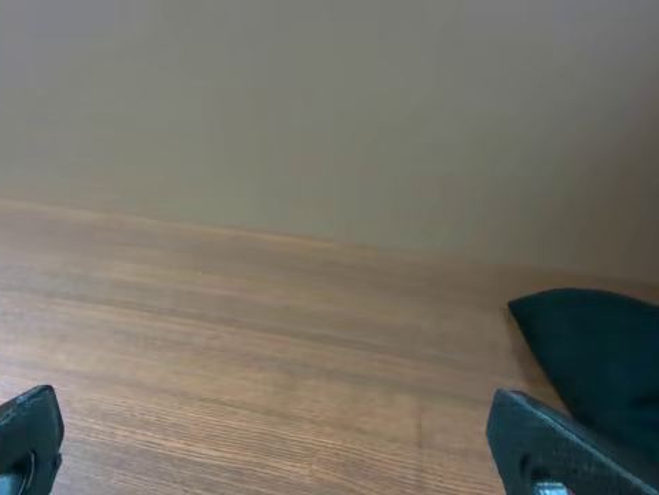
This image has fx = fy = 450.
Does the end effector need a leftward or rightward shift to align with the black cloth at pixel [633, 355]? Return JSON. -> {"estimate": "right"}
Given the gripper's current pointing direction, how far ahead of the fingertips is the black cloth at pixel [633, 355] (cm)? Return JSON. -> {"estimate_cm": 20.6}
